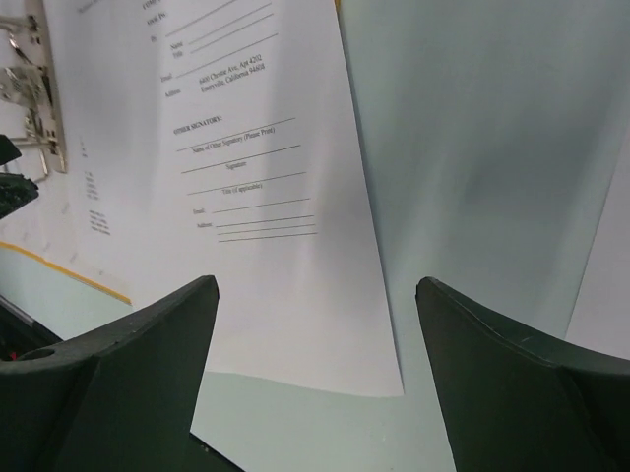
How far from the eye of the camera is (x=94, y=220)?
0.30 m

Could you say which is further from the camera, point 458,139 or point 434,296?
point 458,139

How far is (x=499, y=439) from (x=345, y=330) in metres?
0.13

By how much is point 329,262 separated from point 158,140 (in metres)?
0.13

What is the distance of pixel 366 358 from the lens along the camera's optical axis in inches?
8.04

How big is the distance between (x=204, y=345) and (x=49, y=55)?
0.26 meters

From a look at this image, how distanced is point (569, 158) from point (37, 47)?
0.33 metres

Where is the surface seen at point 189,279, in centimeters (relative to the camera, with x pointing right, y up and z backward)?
(-8.8, -2.8, -25.9)

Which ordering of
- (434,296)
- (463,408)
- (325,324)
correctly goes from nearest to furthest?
(463,408) < (434,296) < (325,324)

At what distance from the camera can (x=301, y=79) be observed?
0.584 ft

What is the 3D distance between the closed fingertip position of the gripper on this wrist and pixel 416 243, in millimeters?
52

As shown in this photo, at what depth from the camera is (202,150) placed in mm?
221

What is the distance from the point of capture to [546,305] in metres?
0.15

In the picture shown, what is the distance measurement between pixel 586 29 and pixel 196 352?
163mm

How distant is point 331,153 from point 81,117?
20.2cm

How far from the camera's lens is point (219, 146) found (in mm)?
214

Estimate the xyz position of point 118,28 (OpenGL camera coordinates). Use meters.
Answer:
(-0.121, 0.127, -0.228)

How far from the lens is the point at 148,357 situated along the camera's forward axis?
8.9cm

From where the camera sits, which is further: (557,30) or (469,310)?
(557,30)

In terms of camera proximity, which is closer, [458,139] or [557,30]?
[557,30]

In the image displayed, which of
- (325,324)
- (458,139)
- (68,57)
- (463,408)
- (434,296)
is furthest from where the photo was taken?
(68,57)

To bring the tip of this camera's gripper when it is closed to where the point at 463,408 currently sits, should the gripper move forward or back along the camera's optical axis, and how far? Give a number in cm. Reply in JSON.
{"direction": "back", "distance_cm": 4.8}

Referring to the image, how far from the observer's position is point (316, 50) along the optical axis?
17.1cm

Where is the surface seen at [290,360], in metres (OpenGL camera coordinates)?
(-0.017, -0.073, -0.232)

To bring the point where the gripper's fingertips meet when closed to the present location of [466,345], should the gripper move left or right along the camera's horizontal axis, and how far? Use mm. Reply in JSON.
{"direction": "right", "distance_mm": 39}

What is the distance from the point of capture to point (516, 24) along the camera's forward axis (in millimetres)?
132

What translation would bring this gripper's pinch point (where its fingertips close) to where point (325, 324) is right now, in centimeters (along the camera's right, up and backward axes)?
(0.4, -3.0, -6.1)
